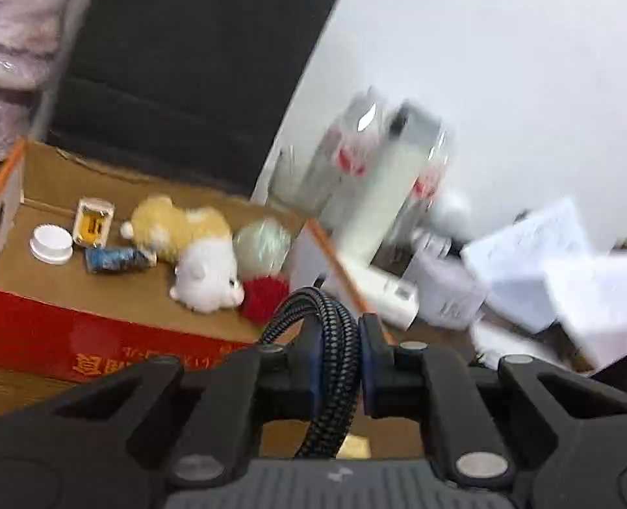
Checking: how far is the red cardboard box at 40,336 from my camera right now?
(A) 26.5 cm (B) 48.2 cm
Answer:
A
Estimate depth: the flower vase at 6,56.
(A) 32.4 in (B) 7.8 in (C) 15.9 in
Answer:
C
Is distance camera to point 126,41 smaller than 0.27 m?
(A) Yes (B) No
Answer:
B
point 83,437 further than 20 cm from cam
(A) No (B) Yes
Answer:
A
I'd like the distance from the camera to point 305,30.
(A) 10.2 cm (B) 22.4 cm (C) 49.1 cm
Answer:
C
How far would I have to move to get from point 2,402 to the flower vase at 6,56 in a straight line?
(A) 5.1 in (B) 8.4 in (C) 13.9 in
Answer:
C
